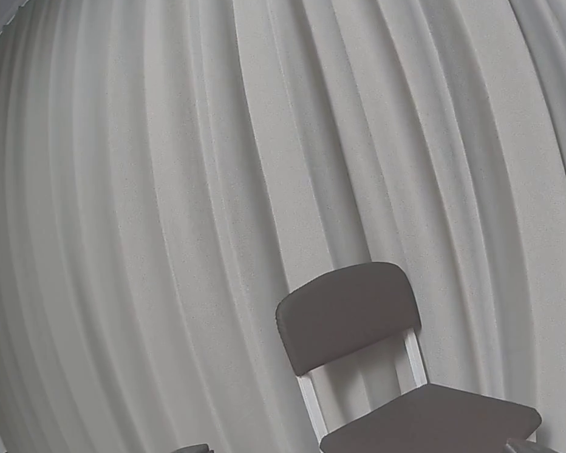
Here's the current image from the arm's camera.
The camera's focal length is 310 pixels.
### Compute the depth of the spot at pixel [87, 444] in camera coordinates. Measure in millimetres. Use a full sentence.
The range from the camera to the spot at pixel [87, 444] is 1098 millimetres.

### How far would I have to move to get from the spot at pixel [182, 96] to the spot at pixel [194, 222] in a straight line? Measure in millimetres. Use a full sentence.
The 3D distance between the spot at pixel [182, 96] and the spot at pixel [194, 222] comes to 389 millimetres.

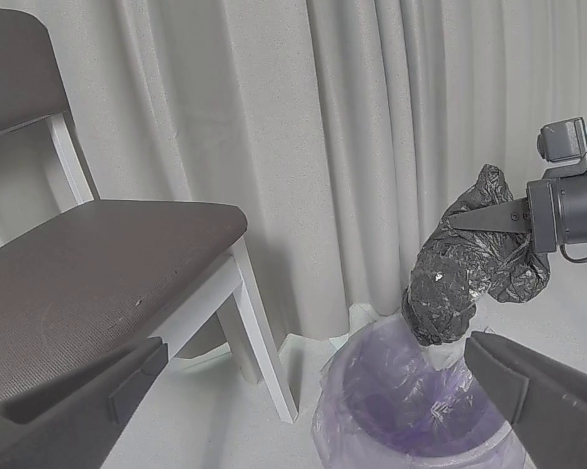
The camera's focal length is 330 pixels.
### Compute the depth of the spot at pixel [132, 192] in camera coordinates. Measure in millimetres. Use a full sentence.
The range from the camera to the spot at pixel [132, 192] is 523 millimetres.

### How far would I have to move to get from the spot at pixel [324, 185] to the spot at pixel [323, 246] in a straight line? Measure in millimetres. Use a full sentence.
The 3D distance between the spot at pixel [324, 185] and the spot at pixel [323, 246] comes to 124 millimetres.

